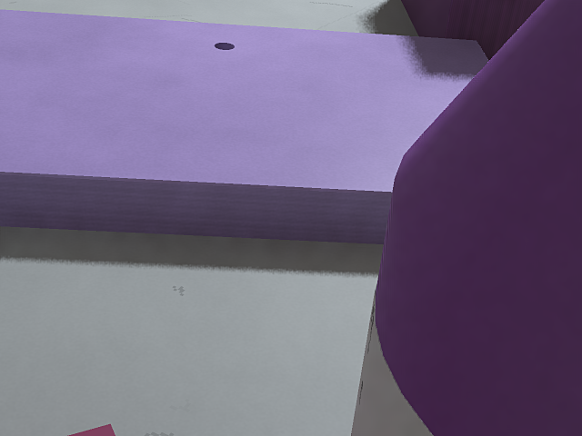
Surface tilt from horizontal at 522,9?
90 deg
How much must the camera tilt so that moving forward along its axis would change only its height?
58 deg
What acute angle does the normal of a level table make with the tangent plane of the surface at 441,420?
0 deg
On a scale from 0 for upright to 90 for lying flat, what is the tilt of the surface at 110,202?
0 deg
